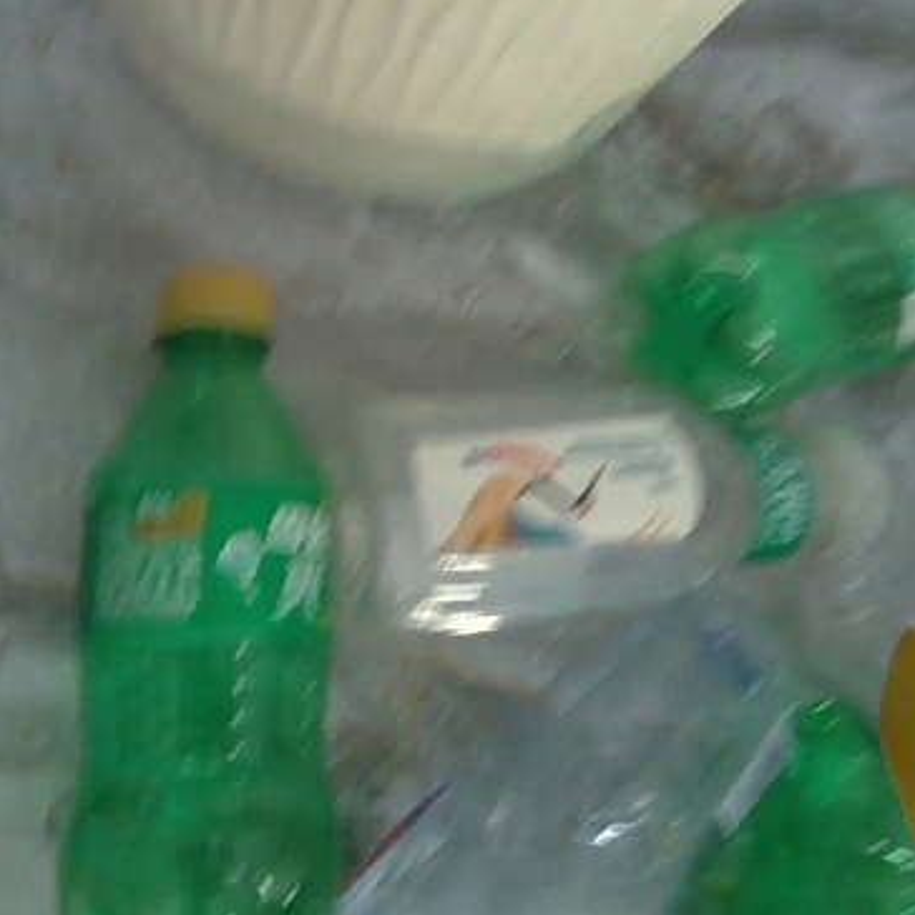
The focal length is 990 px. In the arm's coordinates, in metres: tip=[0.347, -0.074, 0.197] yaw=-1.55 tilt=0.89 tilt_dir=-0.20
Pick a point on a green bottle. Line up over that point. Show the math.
Green bottle: pixel (202, 622)
Spot straight below the gripper: (224, 727)
Gap right in the image ≈ -0.006 m
Gap up in the image ≈ 0.021 m
Image right, in the arm's axes = (cos(yaw), sin(yaw)) = (cos(-1.55), sin(-1.55)) = (0.021, -1.000)
Image up, in the arm's axes = (-sin(yaw), cos(yaw)) = (1.000, 0.021)
Move = gap right * image right + gap up * image up = -0.006 * (0.021, -1.000) + 0.021 * (1.000, 0.021) = (0.021, 0.006) m
New position = tip + move = (0.347, -0.074) + (0.021, 0.006) = (0.368, -0.068) m
Length of the move = sqrt(0.021^2 + 0.006^2) = 0.022 m
Lined up before moving (within 0.02 m)? 0.022 >= 0.02, so no
